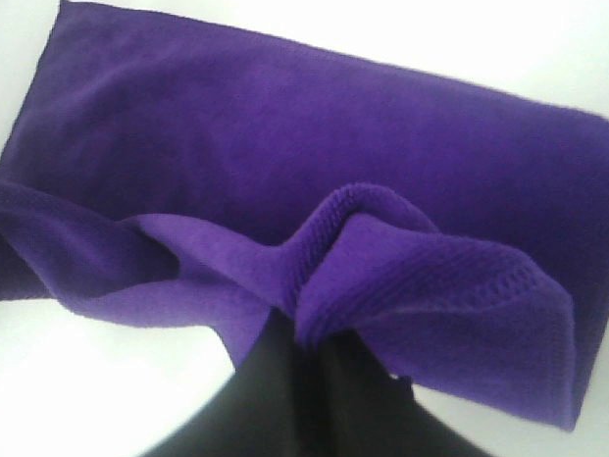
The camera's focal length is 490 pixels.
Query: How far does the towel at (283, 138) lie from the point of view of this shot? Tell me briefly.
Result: 23.0 cm, roughly.
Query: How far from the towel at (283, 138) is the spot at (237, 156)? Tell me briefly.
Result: roughly 2.4 cm
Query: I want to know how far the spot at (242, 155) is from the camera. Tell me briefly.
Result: Depth: 23.5 cm.
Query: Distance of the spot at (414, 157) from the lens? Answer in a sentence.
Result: The spot at (414, 157) sits about 21.1 cm away.
